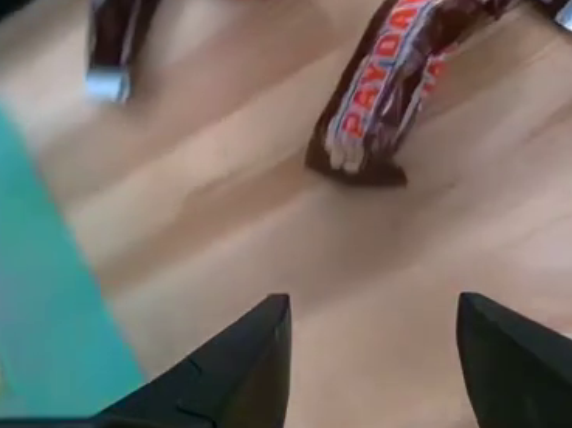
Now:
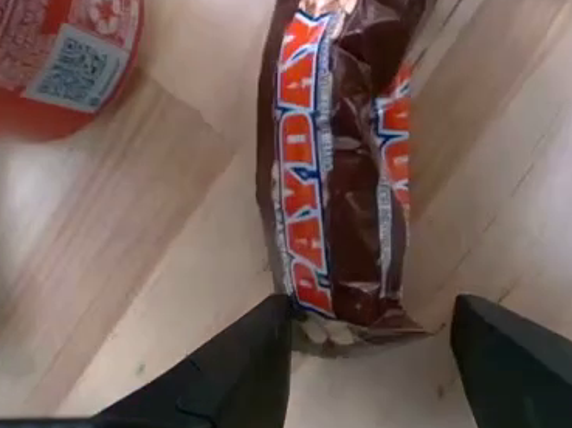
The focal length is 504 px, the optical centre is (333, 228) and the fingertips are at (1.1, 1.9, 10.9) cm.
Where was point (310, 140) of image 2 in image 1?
[397, 47]
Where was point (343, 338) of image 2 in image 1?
[353, 165]
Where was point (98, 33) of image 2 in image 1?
out of view
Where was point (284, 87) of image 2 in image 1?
[393, 18]
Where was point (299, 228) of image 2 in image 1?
[364, 92]
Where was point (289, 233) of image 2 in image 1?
[356, 92]
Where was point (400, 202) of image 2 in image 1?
[418, 110]
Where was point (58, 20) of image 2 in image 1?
out of view
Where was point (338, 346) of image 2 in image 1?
[347, 174]
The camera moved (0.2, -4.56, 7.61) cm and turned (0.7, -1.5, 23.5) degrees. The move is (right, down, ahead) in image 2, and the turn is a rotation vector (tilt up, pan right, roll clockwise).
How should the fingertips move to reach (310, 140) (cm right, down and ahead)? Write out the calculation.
Match in image 1: (397, 47)
Lens distortion: small
Corrected for the turn = (397, 47) rotated by (-0.7, 1.5, -23.5) degrees = (334, 40)
Parallax in y = 40 − 140 = -100 px
Pixels from centre = 40 − 228 = -188 px
Depth = (focal length × move down − pixels from centre × move ahead) / parallax = (504 × (-4.56) − (-188) × 7.61) / (-100) = (-2298.24 − (-1430.68)) / (-100) = -867.56 / (-100) = 8.7 cm
Right of the camera = (x − centre x) × depth / focal length = (310 − 333) × 8.7 / 504 = -0.4 cm
Down from the camera = (y − centre y) × depth / focal length = (140 − 228) × 8.7 / 504 = -1.5 cm
Offset = (right, down, depth) − fingertips = (-0.4, -1.5, 8.7) − (1.1, 1.9, 10.9) = (-1.5, -3.4, -2.2) cm
Would the fingertips close on that exact spot? no
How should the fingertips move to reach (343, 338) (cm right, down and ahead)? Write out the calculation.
Match in image 1: (353, 165)
Lens distortion: small
Corrected for the turn = (353, 165) rotated by (-0.7, 1.5, -23.5) degrees = (340, 166)
Parallax in y = 166 − 338 = -172 px
Pixels from centre = 166 − 228 = -62 px
Depth = (focal length × move down − pixels from centre × move ahead) / parallax = (504 × (-4.56) − (-62) × 7.61) / (-172) = (-2298.24 − (-471.82)) / (-172) = -1826.42 / (-172) = 10.6 cm
Right of the camera = (x − centre x) × depth / focal length = (343 − 333) × 10.6 / 504 = 0.2 cm
Down from the camera = (y − centre y) × depth / focal length = (338 − 228) × 10.6 / 504 = 2.3 cm
Offset = (right, down, depth) − fingertips = (0.2, 2.3, 10.6) − (1.1, 1.9, 10.9) = (-0.9, 0.4, -0.3) cm
Would the fingertips close on that exact spot? yes
